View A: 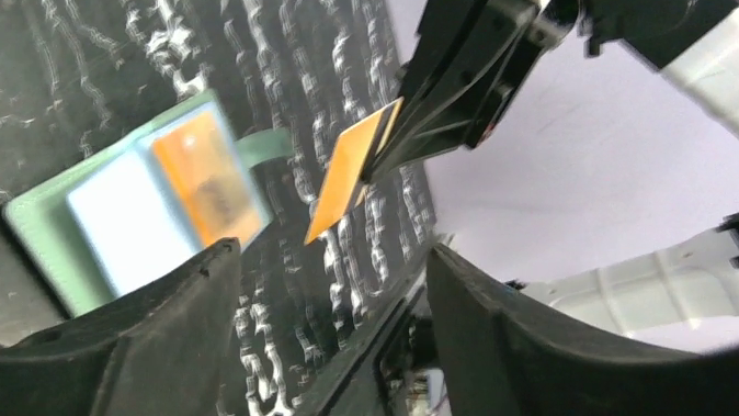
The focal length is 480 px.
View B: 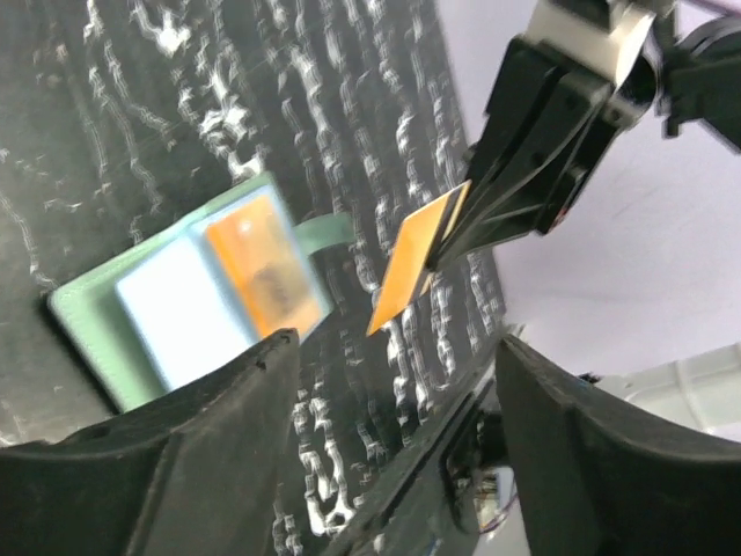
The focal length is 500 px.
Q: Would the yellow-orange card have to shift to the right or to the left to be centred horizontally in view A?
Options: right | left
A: right
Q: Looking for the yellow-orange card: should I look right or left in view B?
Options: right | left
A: left
